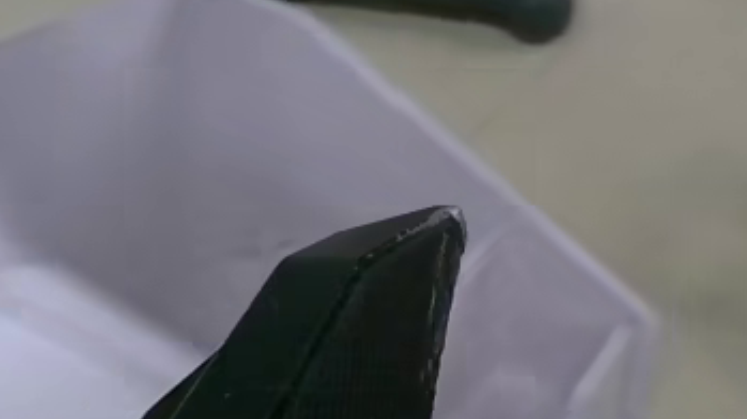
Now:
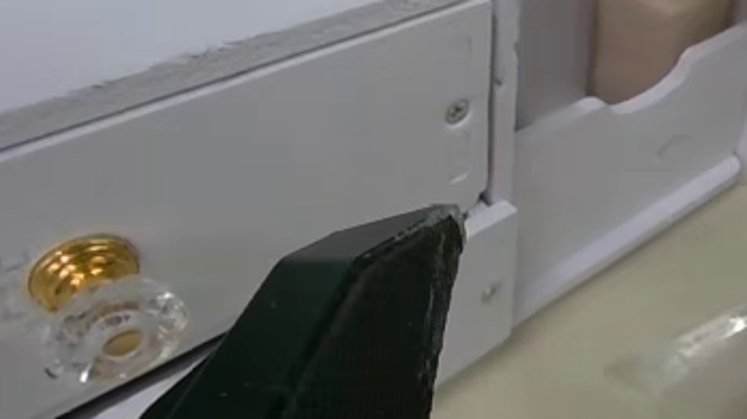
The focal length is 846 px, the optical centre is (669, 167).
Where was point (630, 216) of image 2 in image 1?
out of view
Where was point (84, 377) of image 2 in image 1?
out of view
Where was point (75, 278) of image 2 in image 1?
out of view
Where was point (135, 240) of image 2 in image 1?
out of view
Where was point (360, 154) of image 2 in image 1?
out of view
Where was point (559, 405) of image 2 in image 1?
out of view
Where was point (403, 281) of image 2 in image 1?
on the gripper
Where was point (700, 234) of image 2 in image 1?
out of view
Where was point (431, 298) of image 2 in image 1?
on the gripper
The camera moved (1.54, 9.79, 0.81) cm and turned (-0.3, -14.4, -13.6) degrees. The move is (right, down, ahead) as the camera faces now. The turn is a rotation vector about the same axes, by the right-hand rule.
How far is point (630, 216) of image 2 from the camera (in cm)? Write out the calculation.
Same point in image 1: out of view, so can't triangulate
Estimated depth ≈ 25.9 cm
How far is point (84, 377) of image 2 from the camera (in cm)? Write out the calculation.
Same point in image 1: out of view, so can't triangulate
Estimated depth ≈ 13.5 cm
